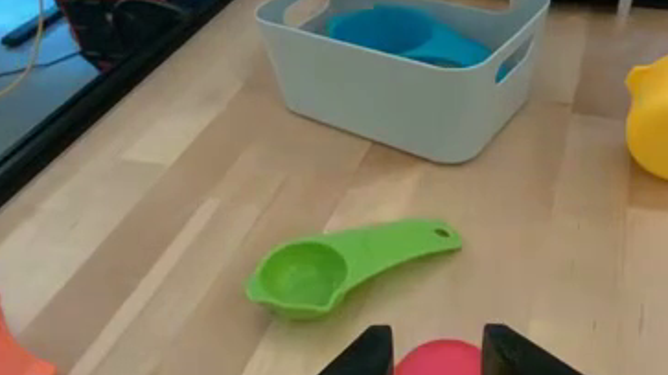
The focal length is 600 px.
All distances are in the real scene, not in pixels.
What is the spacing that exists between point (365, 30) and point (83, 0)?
2047 millimetres

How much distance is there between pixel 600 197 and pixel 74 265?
0.350 metres

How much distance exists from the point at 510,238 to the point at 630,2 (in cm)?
33.9

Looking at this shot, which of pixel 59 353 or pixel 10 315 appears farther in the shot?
pixel 10 315

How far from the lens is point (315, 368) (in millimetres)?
313

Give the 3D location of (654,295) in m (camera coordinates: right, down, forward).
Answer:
(0.182, 0.061, 0.321)

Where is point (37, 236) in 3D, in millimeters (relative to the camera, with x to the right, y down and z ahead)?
(-203, 35, 423)

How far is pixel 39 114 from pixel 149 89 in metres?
1.887

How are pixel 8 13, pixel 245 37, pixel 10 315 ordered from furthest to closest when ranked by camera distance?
pixel 8 13
pixel 245 37
pixel 10 315

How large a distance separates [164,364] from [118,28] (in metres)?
2.147

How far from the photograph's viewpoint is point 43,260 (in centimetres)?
40.3

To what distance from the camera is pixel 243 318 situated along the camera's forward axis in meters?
0.345

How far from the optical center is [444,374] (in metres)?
0.270

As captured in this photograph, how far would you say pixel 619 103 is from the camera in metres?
0.465

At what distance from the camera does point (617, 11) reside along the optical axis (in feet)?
1.896

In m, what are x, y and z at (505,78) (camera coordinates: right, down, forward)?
(0.120, -0.076, 0.416)

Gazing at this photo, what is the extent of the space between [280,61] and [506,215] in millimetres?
211

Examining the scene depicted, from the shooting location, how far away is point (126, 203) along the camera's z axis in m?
0.440

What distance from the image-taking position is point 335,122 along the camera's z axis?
0.476 meters

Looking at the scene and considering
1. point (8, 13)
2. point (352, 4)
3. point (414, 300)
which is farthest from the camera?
point (8, 13)

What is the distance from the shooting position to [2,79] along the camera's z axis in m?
2.483

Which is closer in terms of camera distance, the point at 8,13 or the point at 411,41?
the point at 411,41

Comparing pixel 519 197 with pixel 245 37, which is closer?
pixel 519 197
